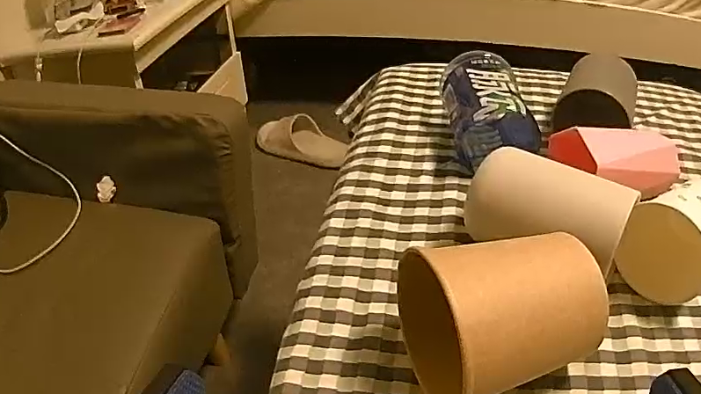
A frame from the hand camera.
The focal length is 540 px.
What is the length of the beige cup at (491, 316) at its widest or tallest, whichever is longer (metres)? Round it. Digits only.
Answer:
0.11
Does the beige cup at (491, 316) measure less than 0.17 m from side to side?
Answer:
yes
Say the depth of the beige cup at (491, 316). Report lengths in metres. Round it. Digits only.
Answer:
0.24
